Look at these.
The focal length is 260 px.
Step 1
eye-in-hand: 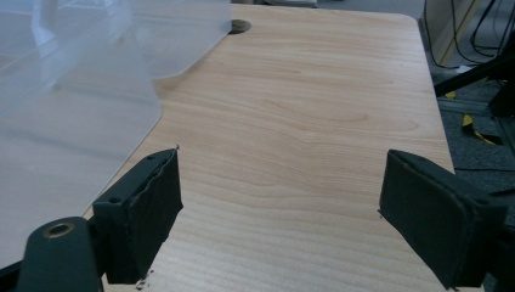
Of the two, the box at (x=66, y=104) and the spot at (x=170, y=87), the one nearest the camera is the box at (x=66, y=104).
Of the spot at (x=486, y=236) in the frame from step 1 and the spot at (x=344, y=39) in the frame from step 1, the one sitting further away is the spot at (x=344, y=39) in the frame from step 1.
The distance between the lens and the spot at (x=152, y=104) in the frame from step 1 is 24 centimetres.
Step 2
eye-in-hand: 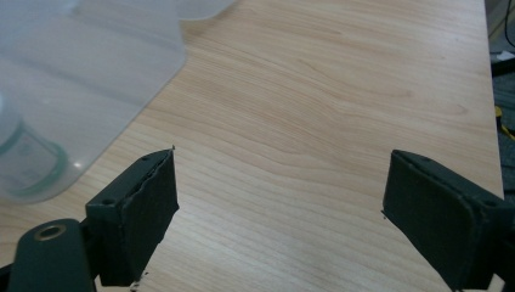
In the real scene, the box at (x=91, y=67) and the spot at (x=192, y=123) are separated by 7 centimetres, point to point.
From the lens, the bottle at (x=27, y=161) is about 15 centimetres away.
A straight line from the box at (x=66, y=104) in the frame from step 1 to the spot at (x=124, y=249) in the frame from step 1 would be 14 centimetres long.
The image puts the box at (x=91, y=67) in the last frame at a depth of 16 centimetres.
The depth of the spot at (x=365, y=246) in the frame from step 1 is 16 centimetres.
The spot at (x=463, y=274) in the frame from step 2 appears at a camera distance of 7 centimetres.
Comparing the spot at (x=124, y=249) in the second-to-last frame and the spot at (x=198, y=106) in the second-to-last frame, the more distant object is the spot at (x=198, y=106) in the second-to-last frame.
